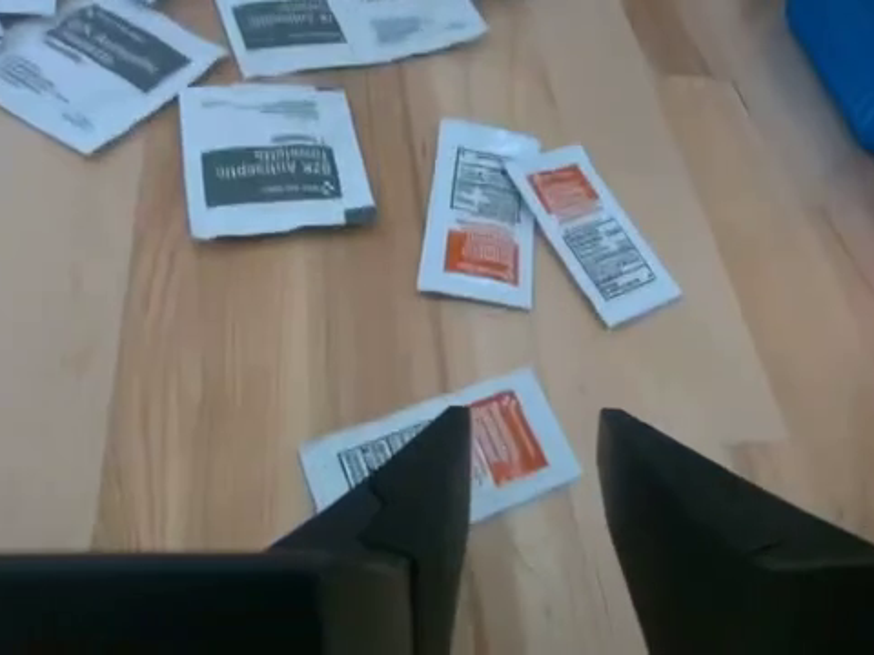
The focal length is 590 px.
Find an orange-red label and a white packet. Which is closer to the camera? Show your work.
Orange-red label: at (508, 453), depth ≈ 14.8 cm
White packet: at (627, 282), depth ≈ 18.1 cm
Depths: 14.8 < 18.1
Closer to the camera: orange-red label
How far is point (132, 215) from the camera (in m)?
0.155
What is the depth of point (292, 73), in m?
0.191
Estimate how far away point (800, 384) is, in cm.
17.8
